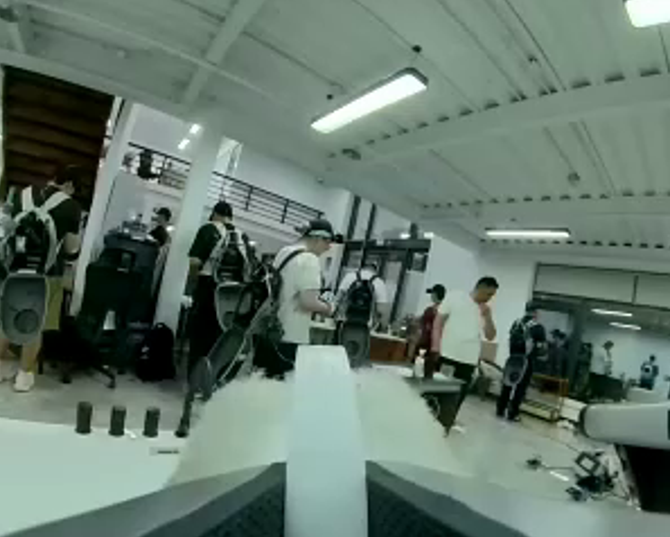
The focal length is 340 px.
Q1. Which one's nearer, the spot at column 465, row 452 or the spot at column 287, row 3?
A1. The spot at column 287, row 3.

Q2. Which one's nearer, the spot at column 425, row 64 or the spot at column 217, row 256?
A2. The spot at column 425, row 64.

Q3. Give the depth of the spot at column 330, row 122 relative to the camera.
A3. ~2.78 meters.

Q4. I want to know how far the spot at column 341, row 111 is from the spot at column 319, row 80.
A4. ~0.44 meters.

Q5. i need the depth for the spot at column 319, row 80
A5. ~2.72 meters.

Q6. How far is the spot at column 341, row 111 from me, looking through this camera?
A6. ~2.57 meters.

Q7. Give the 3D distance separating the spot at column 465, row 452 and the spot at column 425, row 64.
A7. ~3.23 meters.

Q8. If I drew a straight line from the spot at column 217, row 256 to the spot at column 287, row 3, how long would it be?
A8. ~1.92 meters.

